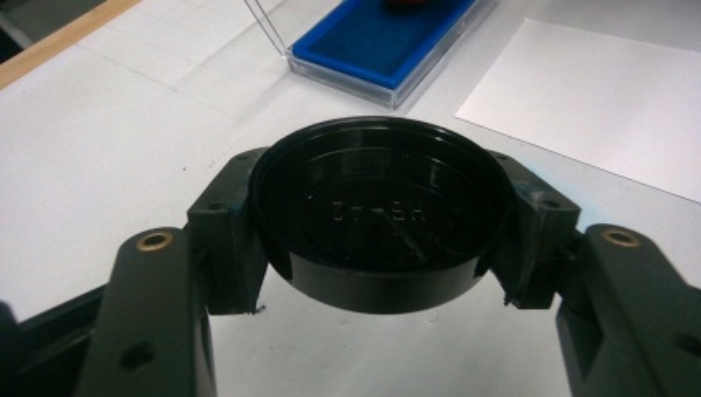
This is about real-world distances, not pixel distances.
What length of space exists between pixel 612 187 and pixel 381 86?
129 millimetres

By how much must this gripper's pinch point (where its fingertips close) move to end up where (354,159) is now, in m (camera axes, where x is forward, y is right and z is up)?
(0.015, -0.003, 0.009)

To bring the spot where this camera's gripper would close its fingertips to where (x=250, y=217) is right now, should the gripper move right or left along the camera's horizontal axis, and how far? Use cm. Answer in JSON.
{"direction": "left", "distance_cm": 2.9}

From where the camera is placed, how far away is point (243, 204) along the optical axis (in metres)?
0.084

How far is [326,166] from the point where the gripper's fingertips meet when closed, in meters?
0.019

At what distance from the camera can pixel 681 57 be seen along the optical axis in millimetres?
207

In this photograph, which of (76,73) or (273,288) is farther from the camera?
(76,73)

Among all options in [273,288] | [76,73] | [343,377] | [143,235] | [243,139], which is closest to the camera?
[143,235]

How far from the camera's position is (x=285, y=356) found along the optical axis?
0.146m

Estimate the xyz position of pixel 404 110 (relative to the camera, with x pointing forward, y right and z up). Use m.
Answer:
(0.215, 0.032, 0.053)

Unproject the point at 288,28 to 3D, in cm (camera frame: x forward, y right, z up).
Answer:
(28.6, -5.0, 13.6)

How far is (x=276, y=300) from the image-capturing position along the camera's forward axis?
16.0 centimetres

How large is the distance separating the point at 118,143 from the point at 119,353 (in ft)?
0.753

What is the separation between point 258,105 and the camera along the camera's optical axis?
9.36 inches

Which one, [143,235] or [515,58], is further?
[515,58]

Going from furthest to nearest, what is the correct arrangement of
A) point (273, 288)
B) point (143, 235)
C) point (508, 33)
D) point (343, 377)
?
point (508, 33) > point (273, 288) > point (343, 377) > point (143, 235)

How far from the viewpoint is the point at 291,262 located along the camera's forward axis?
8.0 centimetres

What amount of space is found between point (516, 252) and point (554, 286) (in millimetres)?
11

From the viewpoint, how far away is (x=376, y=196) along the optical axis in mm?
113

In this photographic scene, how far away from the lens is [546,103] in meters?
0.202

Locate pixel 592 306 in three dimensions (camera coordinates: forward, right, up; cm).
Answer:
(6.9, 4.7, -2.1)

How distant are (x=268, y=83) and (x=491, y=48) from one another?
0.152 meters

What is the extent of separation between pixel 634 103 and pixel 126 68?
1.156 feet

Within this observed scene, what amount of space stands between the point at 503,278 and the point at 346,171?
5.9 centimetres

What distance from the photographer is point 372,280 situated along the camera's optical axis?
7.2 cm

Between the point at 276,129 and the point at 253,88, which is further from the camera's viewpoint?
the point at 253,88

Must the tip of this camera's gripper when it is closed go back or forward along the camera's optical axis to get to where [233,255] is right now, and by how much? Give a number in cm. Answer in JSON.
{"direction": "back", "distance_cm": 2.9}
